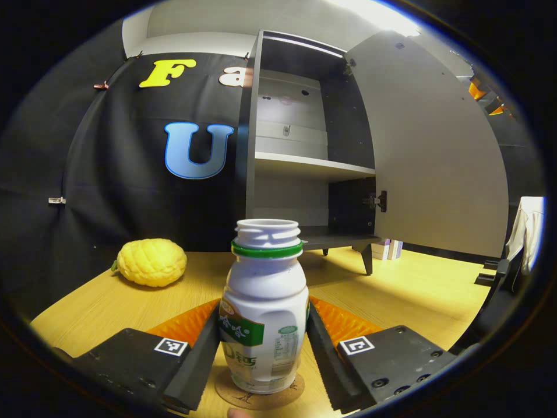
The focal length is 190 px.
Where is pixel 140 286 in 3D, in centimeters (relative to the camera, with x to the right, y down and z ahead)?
(-33.1, 21.6, 32.4)

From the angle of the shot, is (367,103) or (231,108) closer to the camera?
(367,103)

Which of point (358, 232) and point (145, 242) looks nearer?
point (145, 242)

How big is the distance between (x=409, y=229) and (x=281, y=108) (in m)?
0.694

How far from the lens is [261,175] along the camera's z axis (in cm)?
59.9

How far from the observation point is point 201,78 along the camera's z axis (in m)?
0.721

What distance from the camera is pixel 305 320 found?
95 millimetres

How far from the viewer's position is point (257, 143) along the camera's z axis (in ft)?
2.134

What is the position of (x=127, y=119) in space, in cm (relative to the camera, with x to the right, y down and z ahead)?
(-70.7, -49.8, 56.4)

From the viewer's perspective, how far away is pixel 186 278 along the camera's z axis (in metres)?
0.426

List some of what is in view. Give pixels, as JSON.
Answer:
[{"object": "coaster", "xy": [259, 397]}]

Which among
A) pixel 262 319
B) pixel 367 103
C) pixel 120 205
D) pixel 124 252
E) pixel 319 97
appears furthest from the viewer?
pixel 319 97

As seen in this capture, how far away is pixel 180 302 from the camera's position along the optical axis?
0.987 feet

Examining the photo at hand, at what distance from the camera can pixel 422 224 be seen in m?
0.329

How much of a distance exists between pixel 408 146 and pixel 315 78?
0.712m

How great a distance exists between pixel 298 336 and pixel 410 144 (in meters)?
0.486

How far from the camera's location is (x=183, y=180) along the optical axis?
0.716 m

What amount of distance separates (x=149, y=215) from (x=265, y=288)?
0.786m
